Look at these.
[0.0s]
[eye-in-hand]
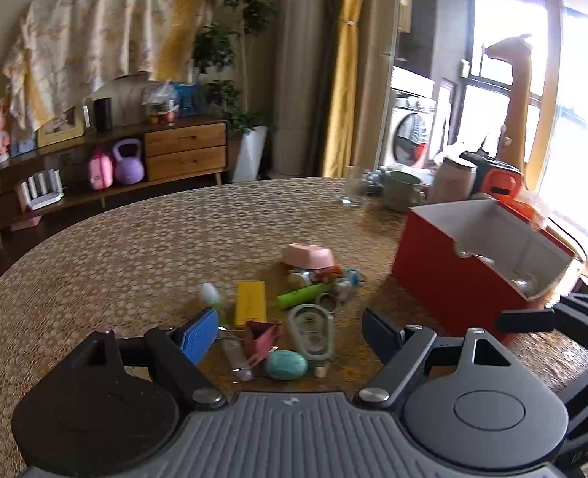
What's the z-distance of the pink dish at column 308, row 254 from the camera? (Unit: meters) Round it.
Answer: ~0.37 m
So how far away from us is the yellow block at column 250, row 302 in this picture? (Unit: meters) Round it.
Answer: ~0.30 m
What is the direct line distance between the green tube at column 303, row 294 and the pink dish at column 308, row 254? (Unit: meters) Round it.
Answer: ~0.06 m
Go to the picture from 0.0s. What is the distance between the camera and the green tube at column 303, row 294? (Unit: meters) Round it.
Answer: ~0.34 m
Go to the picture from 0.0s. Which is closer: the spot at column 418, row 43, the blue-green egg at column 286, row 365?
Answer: The blue-green egg at column 286, row 365
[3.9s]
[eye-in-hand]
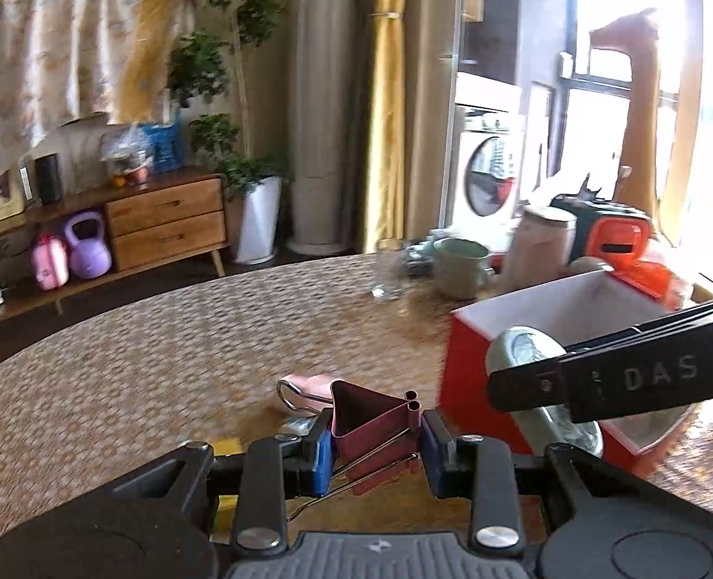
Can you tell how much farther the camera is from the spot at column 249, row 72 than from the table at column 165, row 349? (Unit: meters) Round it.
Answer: ~1.15 m
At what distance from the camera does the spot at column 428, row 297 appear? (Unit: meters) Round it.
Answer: ~0.61 m
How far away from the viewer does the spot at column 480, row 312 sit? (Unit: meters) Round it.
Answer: ~0.37 m
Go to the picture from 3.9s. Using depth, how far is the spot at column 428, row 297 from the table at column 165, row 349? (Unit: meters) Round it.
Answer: ~0.38 m
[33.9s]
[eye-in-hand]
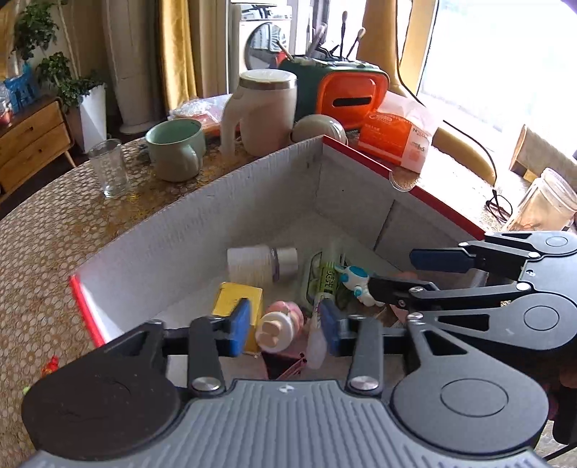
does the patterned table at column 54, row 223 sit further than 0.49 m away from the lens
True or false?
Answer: False
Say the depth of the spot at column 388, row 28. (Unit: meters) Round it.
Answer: ~0.63 m
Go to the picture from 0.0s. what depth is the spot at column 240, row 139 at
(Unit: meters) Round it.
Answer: ~1.66 m
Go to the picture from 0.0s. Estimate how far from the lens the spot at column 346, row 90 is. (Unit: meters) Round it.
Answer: ~1.59 m
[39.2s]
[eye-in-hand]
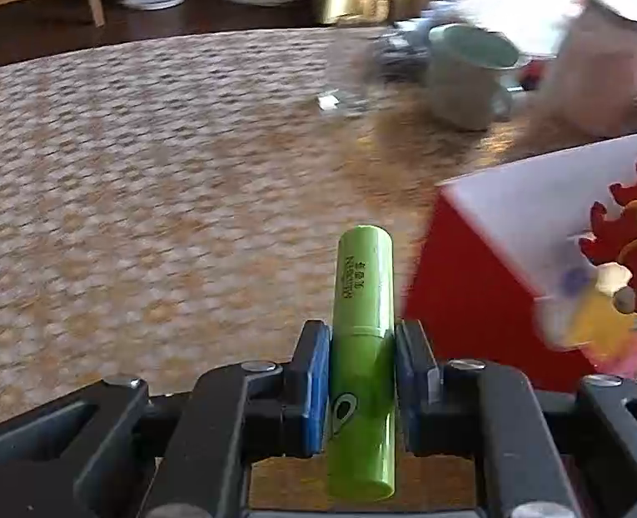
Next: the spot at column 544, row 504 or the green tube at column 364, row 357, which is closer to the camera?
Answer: The spot at column 544, row 504
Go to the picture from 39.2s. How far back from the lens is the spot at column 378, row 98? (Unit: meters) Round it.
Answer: ~0.57 m
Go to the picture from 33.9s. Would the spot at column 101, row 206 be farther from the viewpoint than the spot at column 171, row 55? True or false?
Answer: False
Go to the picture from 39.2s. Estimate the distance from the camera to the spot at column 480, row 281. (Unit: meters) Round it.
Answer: ~0.30 m
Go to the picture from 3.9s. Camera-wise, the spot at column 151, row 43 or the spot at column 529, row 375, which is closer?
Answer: The spot at column 529, row 375
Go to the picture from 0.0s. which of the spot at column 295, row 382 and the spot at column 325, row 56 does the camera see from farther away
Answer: The spot at column 325, row 56
